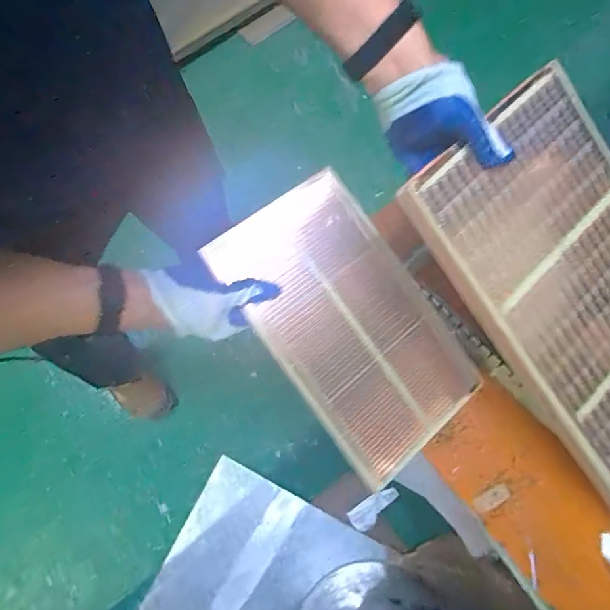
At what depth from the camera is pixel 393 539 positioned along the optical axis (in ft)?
3.662

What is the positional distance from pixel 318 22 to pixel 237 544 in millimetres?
1138

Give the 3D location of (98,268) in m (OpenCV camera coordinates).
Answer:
(-0.210, -0.039, 0.468)

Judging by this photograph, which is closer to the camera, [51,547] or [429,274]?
[429,274]

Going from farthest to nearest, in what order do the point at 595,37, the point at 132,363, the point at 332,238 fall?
the point at 595,37, the point at 132,363, the point at 332,238

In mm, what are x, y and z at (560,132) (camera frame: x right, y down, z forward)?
(290, -195, 485)

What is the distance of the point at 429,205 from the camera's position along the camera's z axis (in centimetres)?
43.3

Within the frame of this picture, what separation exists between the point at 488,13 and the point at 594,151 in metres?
1.706

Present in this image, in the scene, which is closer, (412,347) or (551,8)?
(412,347)

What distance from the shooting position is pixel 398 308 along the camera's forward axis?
0.573 meters

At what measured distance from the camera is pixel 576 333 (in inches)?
19.64

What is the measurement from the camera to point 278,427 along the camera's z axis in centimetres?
122.8

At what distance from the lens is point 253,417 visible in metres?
1.234

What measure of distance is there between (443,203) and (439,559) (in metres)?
0.945

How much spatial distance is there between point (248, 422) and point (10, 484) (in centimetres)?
56.1

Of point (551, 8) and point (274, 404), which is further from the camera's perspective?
point (551, 8)

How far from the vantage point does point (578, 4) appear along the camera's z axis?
5.151 ft

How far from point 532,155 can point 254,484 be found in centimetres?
101.3

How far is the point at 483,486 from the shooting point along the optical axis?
59.9 cm

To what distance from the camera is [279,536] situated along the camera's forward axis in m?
1.149

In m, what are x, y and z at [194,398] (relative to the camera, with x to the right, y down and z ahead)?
(-0.289, 0.244, 1.229)

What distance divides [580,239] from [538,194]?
0.078 metres

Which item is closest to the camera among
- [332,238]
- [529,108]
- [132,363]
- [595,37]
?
[529,108]
